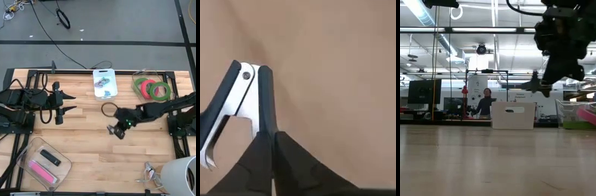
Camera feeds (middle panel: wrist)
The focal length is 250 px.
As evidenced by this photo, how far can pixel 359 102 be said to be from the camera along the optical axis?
0.202 meters

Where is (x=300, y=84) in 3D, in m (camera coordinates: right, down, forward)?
(0.001, -0.011, 0.211)

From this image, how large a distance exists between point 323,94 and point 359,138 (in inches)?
1.71

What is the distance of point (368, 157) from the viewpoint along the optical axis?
19.5 centimetres

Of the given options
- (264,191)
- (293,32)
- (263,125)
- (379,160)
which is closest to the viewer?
(264,191)

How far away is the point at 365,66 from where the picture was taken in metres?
0.205

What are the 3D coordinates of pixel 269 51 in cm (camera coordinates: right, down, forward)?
(-2.6, -4.1, 22.0)

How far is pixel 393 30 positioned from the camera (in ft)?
0.677

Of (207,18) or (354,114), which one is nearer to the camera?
(354,114)

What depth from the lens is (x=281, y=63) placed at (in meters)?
0.216

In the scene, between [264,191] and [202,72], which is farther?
[202,72]

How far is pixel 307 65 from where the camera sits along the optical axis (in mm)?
213

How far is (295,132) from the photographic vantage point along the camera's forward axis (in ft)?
0.676

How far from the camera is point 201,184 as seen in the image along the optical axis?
0.211 meters

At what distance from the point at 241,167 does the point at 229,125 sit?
0.154 meters

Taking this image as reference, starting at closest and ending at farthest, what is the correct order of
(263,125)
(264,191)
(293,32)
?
(264,191), (263,125), (293,32)

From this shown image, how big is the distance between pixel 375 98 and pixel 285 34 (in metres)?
0.091

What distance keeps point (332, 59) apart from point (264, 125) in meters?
0.114

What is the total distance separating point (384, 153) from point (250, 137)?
0.344 feet

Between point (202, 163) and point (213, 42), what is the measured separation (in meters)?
0.148

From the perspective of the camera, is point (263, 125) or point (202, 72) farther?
point (202, 72)

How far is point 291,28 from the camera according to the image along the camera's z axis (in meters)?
0.220

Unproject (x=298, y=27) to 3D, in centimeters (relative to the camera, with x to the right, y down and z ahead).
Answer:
(-0.1, -6.1, 21.9)
